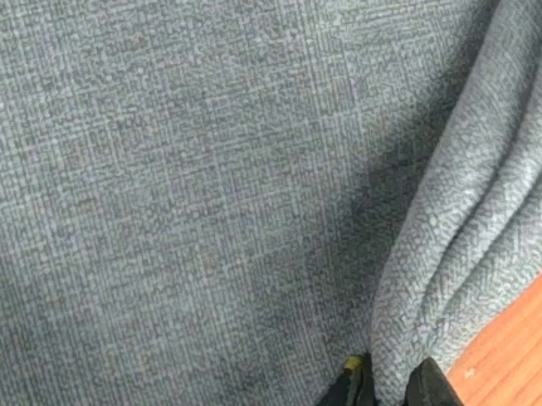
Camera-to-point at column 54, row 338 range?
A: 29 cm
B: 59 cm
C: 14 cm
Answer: C
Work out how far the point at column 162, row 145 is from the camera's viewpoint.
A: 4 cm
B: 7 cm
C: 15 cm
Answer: C
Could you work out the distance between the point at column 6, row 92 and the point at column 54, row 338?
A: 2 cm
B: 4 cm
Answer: B
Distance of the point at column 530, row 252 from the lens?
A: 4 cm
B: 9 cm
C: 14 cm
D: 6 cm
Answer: C
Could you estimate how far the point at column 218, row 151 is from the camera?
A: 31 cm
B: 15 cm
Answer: B
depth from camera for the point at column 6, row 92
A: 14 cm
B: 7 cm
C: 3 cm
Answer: A
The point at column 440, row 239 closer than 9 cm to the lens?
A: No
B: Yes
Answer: A
